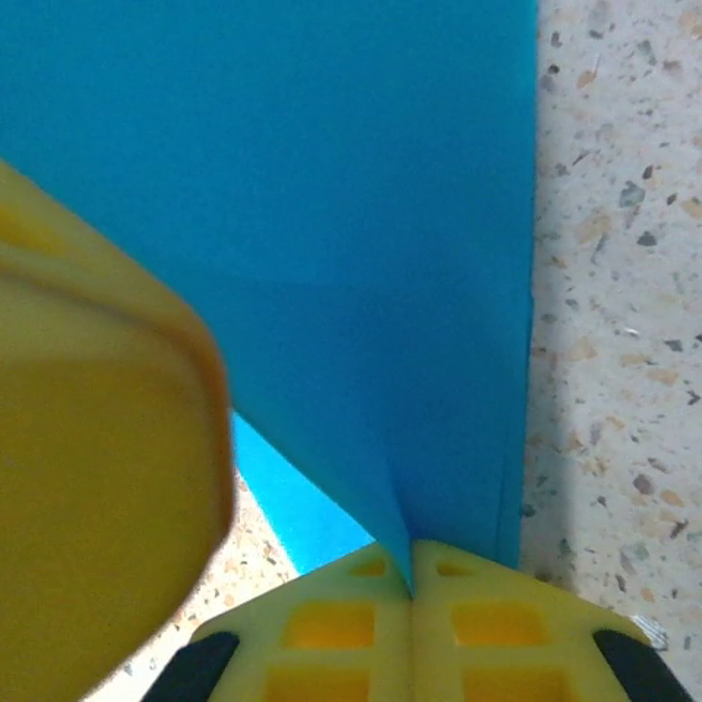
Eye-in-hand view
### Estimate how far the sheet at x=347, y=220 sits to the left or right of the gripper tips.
Looks like 1.1 centimetres left.

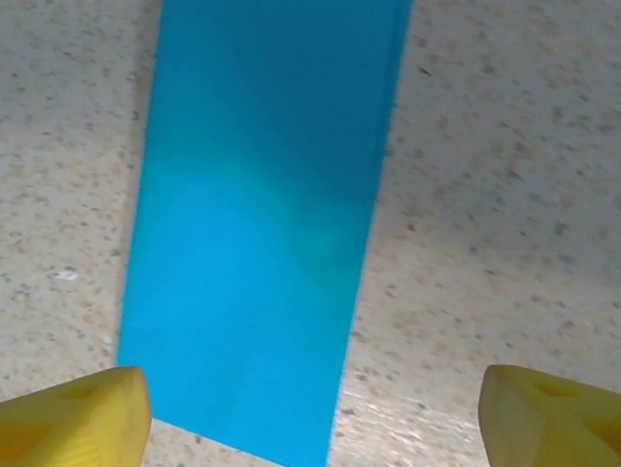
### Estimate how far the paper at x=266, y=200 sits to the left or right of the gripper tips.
Looks like 1.7 centimetres left.

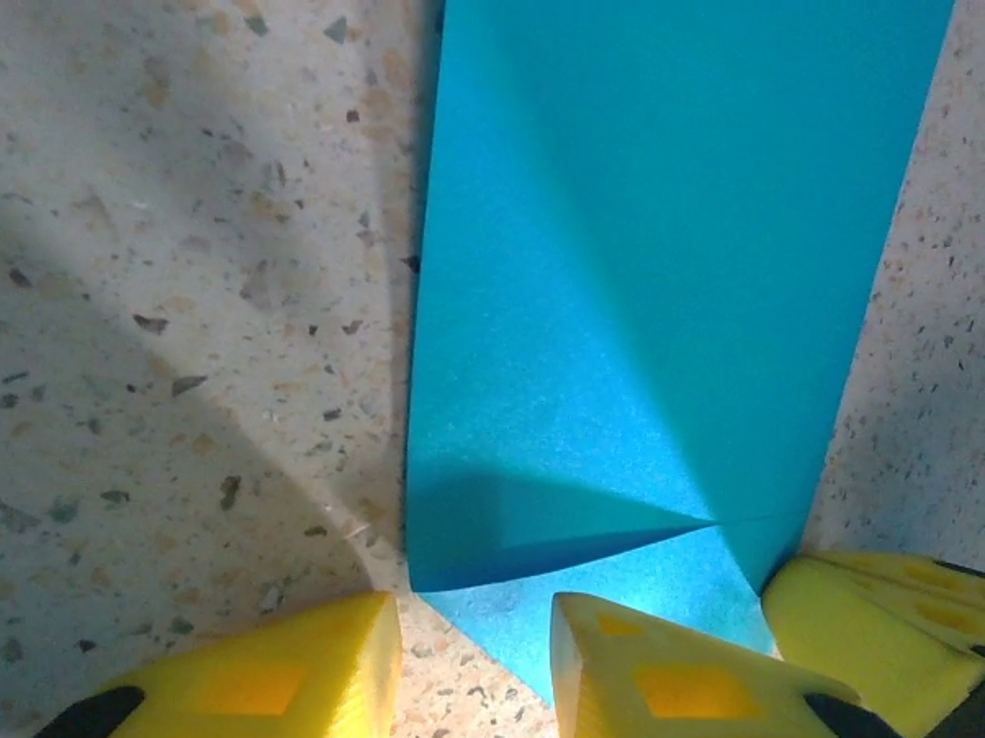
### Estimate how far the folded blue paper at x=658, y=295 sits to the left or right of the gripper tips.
Looks like 3.0 centimetres right.

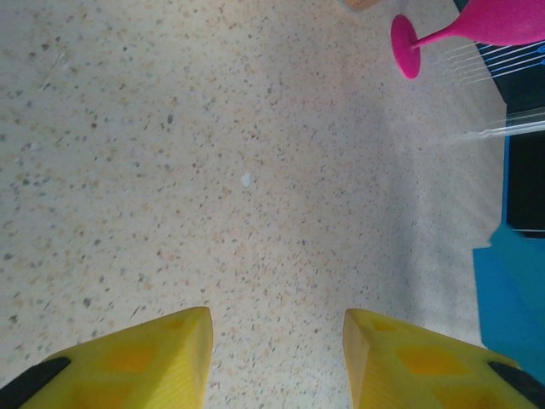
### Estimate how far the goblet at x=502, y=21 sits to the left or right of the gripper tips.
Looks like 21.6 centimetres right.

